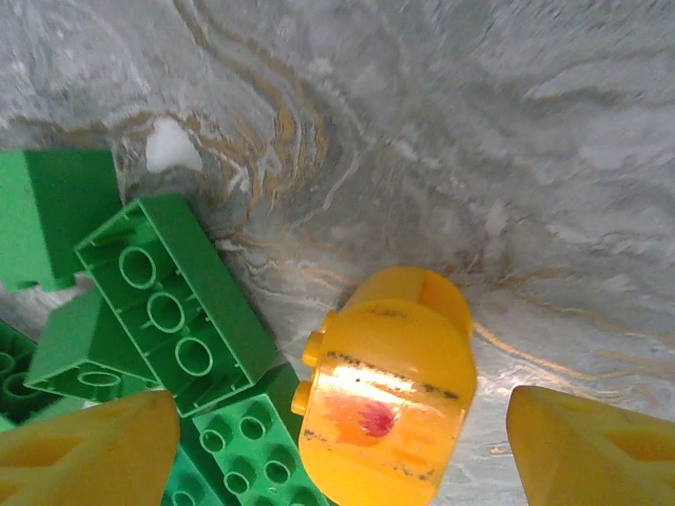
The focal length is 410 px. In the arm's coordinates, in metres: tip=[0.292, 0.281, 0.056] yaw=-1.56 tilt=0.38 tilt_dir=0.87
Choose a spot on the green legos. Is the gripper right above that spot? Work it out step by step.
Green legos: pixel (164, 306)
Spot straight below the gripper: (352, 392)
Error right in the image ~ -0.065 m
Error up in the image ~ 0.013 m
Image right, in the arm's axes = (cos(yaw), sin(yaw)) = (cos(-1.56), sin(-1.56)) = (0.011, -1.000)
Image up, in the arm's axes = (-sin(yaw), cos(yaw)) = (1.000, 0.011)
Move = error right * image right + error up * image up = -0.065 * (0.011, -1.000) + 0.013 * (1.000, 0.011) = (0.012, 0.065) m
Target = tip + move = (0.292, 0.281) + (0.012, 0.065) = (0.304, 0.346) m
Distance to move = sqrt(0.012**2 + 0.065**2) = 0.066 m
Lined up (within 0.02 m)? 0.066 >= 0.02, so no
